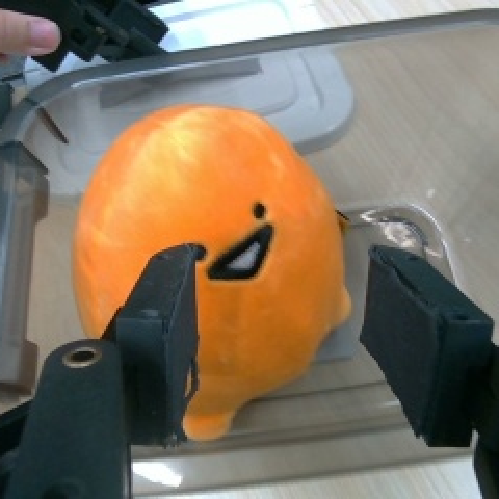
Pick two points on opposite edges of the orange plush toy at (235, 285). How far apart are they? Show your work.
Physical size ≈ 12.0 cm
Opposite edges: (106, 156), (311, 361)
Size in pixels = √((311 − 106)² + (361 − 156)²) = 290 px
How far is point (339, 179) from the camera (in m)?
0.307
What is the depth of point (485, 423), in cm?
7.1
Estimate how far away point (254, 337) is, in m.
0.170
